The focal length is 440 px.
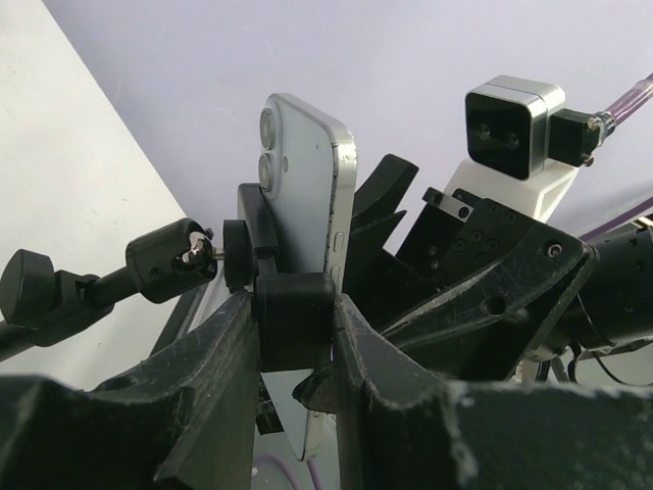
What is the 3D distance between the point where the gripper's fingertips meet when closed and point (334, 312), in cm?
2.5

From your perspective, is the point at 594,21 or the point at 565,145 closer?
the point at 565,145

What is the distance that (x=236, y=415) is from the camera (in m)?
0.096

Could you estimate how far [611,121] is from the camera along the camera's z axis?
0.686 ft

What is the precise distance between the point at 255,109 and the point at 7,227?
15.03 inches

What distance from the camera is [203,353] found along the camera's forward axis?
89 mm

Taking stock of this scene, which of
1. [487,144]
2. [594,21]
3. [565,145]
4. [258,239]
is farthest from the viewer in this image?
[594,21]

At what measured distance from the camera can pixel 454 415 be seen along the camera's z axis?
0.032 m

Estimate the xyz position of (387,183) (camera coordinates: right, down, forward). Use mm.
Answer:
(33, -34, 249)

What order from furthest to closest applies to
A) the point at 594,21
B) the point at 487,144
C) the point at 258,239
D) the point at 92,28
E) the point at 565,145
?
the point at 594,21 > the point at 92,28 > the point at 487,144 > the point at 565,145 > the point at 258,239

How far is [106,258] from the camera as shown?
43.4 cm

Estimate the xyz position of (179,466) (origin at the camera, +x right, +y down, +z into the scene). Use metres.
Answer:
(-0.020, 0.029, 0.057)

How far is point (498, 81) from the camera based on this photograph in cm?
22.6

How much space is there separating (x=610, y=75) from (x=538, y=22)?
0.137 metres

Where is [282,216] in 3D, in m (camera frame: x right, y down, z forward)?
(-0.018, -0.011, 0.172)

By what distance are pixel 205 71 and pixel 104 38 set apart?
0.454 ft

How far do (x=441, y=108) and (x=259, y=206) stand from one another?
21.26 inches

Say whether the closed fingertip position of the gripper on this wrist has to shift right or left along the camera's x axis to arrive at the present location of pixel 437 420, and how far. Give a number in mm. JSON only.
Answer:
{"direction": "right", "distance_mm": 18}

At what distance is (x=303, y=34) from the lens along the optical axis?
60.0cm

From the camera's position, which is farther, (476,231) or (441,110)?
(441,110)

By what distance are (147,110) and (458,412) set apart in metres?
0.683

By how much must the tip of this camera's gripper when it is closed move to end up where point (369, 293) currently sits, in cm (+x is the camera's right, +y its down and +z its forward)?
(3.5, 0.9, 10.5)

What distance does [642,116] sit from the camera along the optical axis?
0.706 m

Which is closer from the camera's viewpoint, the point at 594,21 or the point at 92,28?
the point at 92,28

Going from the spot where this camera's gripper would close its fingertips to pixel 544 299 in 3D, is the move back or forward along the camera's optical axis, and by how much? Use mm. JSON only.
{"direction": "forward", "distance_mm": 30}

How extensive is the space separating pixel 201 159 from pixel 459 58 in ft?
1.308

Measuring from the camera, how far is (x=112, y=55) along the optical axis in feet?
1.944
